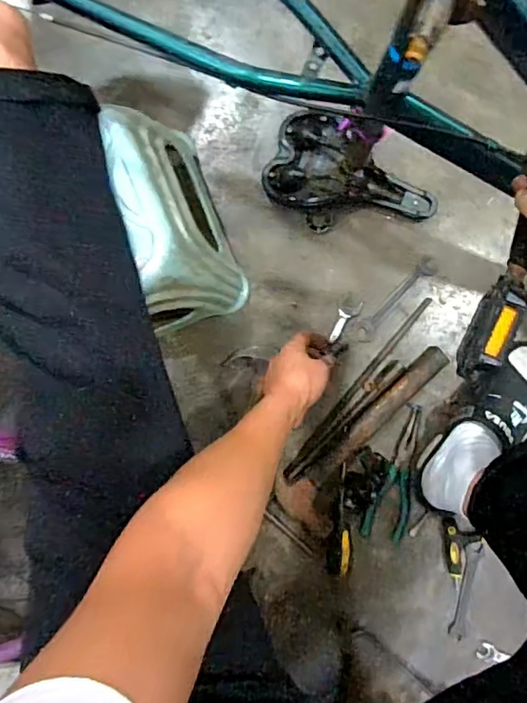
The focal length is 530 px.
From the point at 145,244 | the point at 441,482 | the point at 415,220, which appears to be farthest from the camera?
the point at 415,220

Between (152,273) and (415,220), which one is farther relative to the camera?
(415,220)

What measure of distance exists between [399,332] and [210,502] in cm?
44.2

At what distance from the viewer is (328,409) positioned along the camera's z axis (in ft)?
2.50

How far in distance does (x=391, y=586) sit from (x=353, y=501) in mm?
140

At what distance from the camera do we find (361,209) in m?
0.76

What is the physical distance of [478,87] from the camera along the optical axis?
725 millimetres

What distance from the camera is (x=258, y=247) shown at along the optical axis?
0.79 metres

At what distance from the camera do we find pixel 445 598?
75.6cm

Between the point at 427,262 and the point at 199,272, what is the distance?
343mm

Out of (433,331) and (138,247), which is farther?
(433,331)

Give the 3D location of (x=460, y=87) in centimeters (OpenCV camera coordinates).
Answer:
(29.8, -39.8, 73.8)

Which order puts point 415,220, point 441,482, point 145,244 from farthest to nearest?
point 415,220 → point 441,482 → point 145,244

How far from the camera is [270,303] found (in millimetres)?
789

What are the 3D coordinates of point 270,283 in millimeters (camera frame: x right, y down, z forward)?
(18, -103, 788)

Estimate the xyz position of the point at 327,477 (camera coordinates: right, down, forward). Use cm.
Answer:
(9.8, 18.0, 76.4)

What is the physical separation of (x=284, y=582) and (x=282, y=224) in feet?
1.69

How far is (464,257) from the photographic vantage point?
744 mm

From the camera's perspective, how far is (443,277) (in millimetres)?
759

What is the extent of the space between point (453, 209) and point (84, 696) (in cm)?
70.6

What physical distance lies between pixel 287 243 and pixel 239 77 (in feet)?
1.06

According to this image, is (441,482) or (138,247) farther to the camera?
(441,482)

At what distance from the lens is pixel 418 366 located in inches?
29.45
